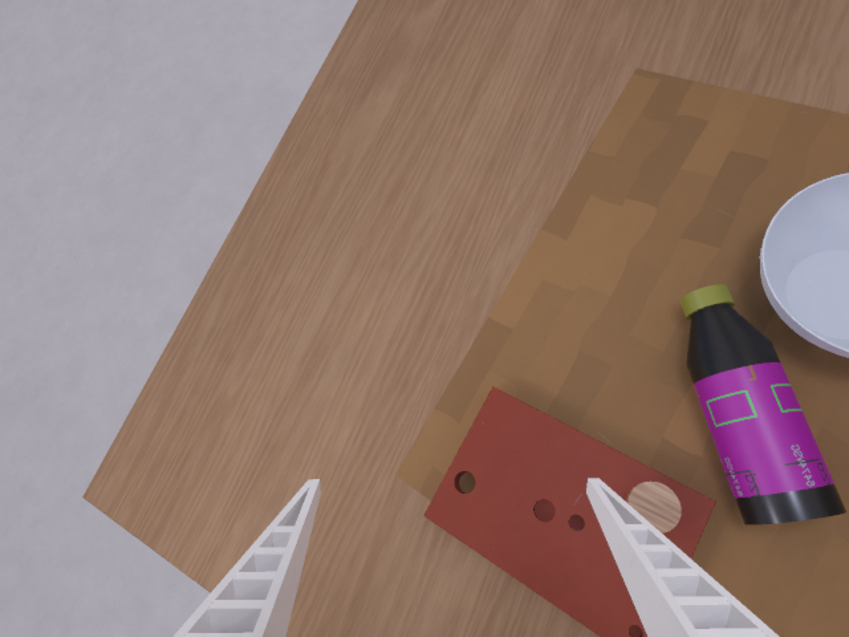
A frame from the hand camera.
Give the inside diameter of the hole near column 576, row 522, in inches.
Approximately 0.4 inches.
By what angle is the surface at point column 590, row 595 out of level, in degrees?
Approximately 0°.
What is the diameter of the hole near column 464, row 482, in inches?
Approximately 0.6 inches.
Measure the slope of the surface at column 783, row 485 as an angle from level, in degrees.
Approximately 14°.
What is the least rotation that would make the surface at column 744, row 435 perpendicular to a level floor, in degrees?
Approximately 56°.
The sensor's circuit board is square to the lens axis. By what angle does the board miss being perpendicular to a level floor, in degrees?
Approximately 64°.
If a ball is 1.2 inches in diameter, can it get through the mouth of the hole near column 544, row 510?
No.
